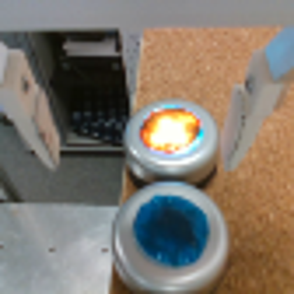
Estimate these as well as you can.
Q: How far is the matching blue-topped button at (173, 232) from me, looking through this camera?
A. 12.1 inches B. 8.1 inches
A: B
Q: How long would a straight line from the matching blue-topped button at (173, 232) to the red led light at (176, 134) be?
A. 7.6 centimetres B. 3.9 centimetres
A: A
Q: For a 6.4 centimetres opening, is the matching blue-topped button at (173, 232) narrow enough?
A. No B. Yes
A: B
